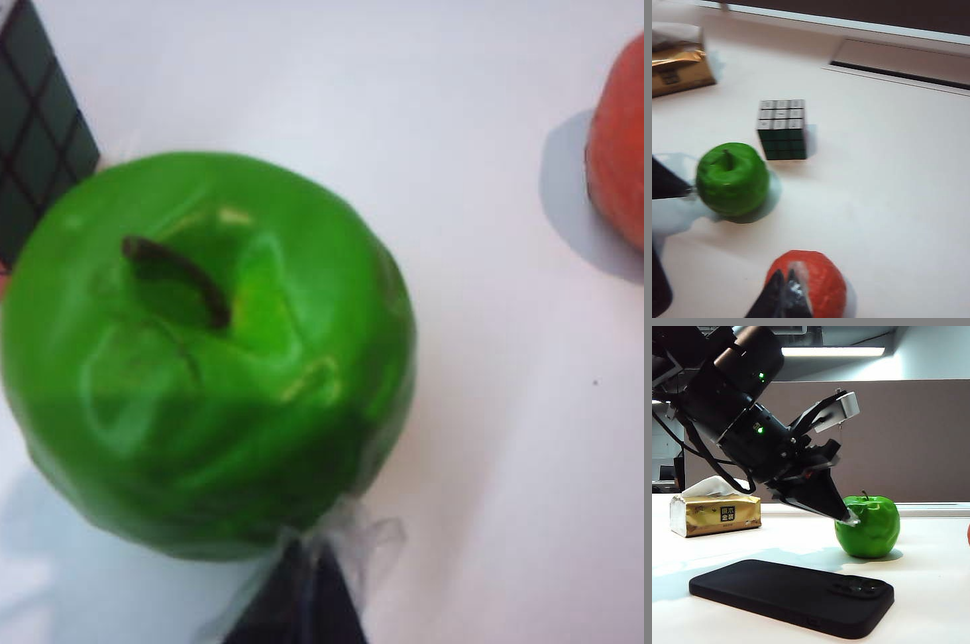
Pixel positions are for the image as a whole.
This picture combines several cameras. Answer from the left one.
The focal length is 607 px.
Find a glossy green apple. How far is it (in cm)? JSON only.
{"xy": [208, 350], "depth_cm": 9.7}
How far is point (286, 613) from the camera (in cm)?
7.9
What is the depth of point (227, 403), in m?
0.094
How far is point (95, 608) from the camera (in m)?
0.141
